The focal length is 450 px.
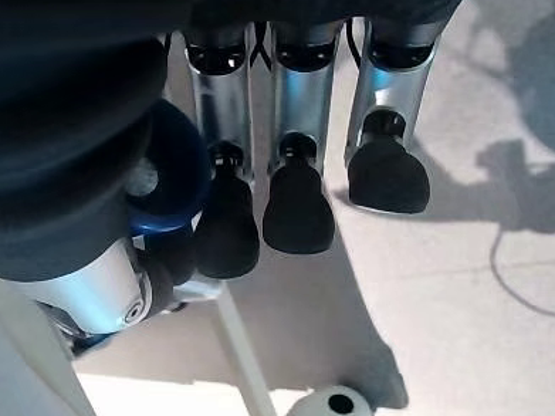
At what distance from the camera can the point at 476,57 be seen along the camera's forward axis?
1.699 feet

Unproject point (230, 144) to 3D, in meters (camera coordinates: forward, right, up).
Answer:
(0.140, -0.015, 0.019)

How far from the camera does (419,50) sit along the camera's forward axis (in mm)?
126

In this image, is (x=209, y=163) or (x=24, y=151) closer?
(x=24, y=151)

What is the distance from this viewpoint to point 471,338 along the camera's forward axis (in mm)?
586

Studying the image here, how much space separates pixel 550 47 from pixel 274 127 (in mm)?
452

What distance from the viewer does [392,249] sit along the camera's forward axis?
24.16 inches

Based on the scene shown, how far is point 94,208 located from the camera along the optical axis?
2.91 inches

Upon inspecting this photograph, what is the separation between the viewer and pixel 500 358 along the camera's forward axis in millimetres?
573

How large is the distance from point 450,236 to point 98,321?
532 millimetres

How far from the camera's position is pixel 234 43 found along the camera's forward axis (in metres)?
0.122

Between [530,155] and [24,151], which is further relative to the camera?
[530,155]

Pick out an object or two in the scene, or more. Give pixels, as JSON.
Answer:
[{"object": "blue handle", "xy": [169, 166]}]

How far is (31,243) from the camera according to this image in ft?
0.242

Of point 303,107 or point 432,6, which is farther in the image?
point 303,107

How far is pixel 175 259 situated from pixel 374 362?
24.19 inches

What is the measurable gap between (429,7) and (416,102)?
1.60 inches

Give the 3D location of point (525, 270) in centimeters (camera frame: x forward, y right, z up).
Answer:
(53.7, 28.3, -7.4)
